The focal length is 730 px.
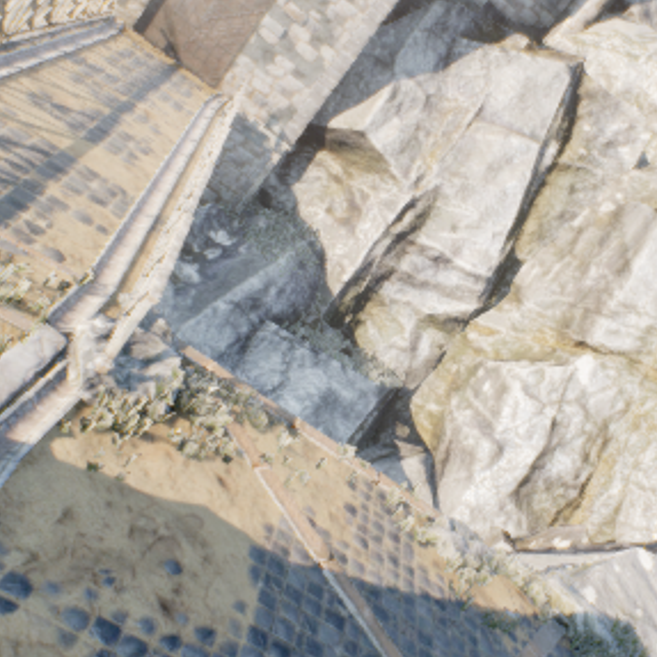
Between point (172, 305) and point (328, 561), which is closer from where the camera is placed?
point (328, 561)

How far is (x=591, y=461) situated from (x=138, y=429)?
1536 cm

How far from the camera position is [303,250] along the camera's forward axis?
25.0m

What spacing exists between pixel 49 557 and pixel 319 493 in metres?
3.78

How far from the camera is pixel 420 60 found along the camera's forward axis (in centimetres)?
2592

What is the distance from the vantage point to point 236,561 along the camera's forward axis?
7667mm

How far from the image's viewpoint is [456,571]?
1003 cm

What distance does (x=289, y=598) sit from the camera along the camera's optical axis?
303 inches

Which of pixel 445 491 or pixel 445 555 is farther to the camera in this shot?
pixel 445 491

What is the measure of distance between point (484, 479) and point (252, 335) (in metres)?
8.49

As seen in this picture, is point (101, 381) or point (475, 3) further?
point (475, 3)

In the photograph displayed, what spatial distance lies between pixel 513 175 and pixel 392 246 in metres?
4.94

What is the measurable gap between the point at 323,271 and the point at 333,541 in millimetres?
16928

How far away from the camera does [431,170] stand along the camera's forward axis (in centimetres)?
2526

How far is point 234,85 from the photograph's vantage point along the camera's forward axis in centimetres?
2483

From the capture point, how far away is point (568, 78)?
82.2 feet

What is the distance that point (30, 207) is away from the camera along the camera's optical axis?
10.7 m

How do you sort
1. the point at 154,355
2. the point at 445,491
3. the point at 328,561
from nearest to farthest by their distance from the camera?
the point at 328,561 → the point at 154,355 → the point at 445,491

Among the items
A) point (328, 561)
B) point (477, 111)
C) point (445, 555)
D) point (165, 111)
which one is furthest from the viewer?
point (477, 111)

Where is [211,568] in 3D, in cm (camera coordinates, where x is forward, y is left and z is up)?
(739, 106, -230)

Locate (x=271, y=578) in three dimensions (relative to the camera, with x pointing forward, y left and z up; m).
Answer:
(7.77, 0.52, -2.55)

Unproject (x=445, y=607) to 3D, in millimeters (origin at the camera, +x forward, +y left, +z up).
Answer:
(9170, -1510, -3491)

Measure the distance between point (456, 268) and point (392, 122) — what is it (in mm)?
5645
